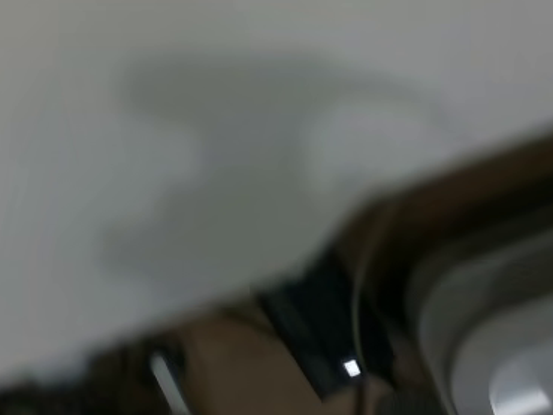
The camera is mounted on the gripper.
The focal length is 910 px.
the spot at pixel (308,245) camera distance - 472 mm.
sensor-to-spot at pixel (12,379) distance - 483 mm.
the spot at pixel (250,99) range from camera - 457 mm.
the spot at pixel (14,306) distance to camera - 473 mm.
